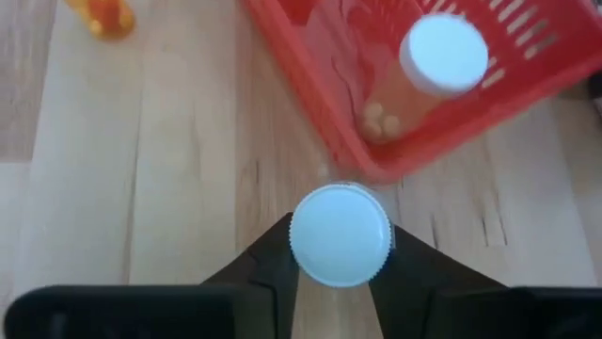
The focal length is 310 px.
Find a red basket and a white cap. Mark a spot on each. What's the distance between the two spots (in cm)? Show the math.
Red basket: at (333, 38), depth ≈ 16.4 cm
White cap: at (340, 235), depth ≈ 8.2 cm
Offset in the image plane ≈ 8.9 cm
Depth offset = 16.4 − 8.2 = 8.2 cm
Distance = √(offset in the image plane² + depth offset²) = √(8.9² + 8.2²) = 12.1 cm
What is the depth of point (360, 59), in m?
0.16
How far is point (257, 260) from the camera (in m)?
0.07
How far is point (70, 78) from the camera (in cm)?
14.4
